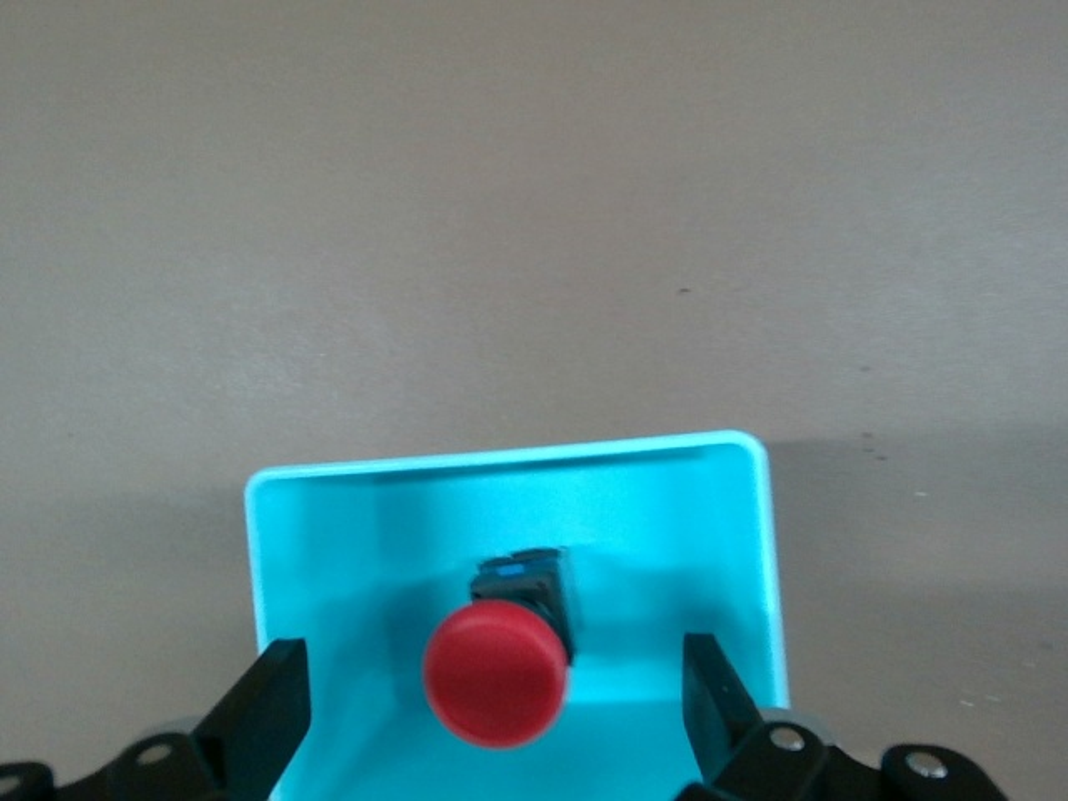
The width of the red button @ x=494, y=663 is 0.036 meters.
